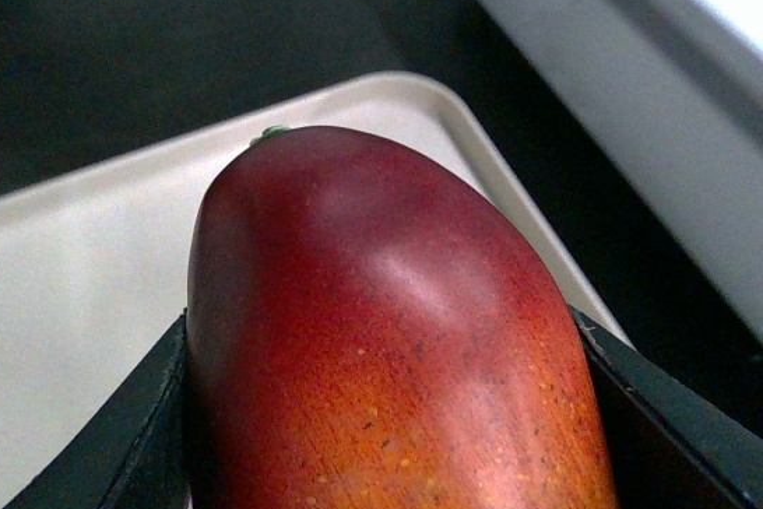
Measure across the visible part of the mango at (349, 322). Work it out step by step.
True size: about 5.7 cm
Edge pixels: (187, 322), (573, 322)
Size in the image = 573 - 187 = 386 px
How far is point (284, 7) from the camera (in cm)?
29.0
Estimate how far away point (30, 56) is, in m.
0.29
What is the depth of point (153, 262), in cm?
21.3
